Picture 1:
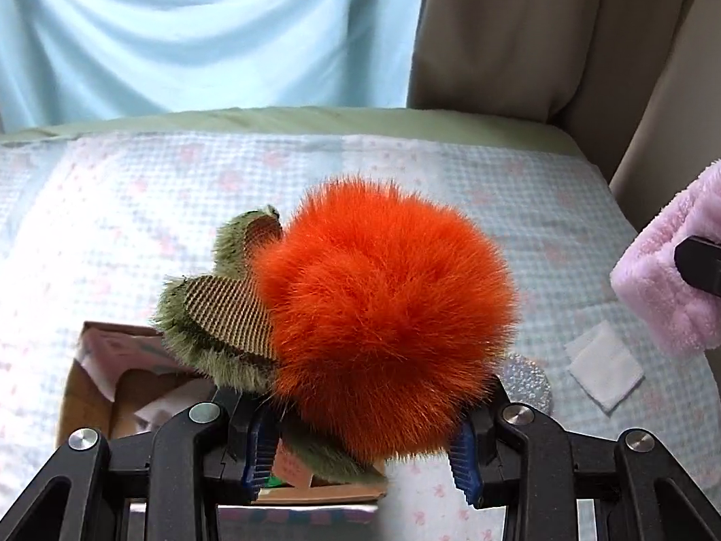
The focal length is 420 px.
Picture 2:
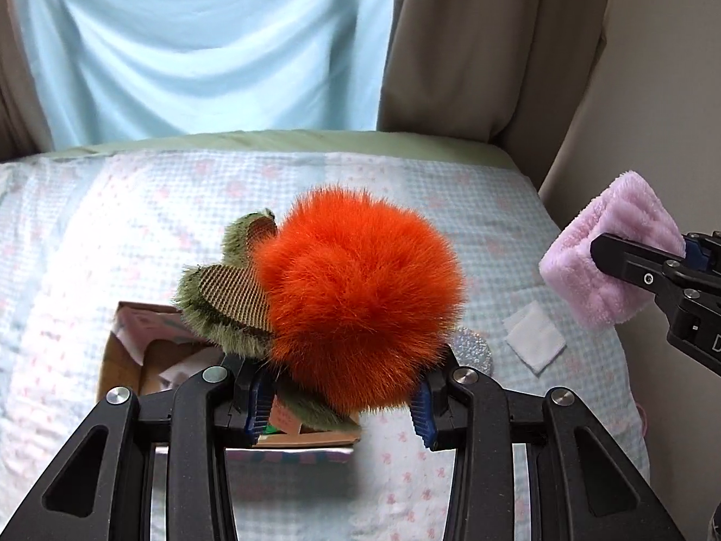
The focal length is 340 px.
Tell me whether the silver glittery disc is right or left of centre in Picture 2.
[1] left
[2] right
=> 2
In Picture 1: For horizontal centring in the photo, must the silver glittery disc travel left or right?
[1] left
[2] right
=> 1
